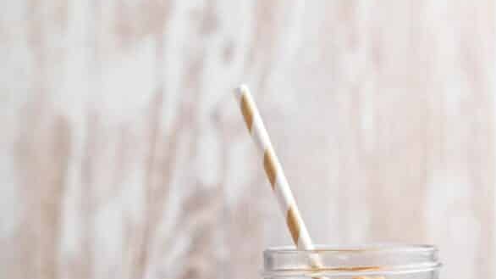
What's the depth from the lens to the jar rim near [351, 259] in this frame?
615 mm
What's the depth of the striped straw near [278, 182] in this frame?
637 mm
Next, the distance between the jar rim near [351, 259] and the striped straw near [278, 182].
45 mm
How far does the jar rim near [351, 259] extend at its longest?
63 mm
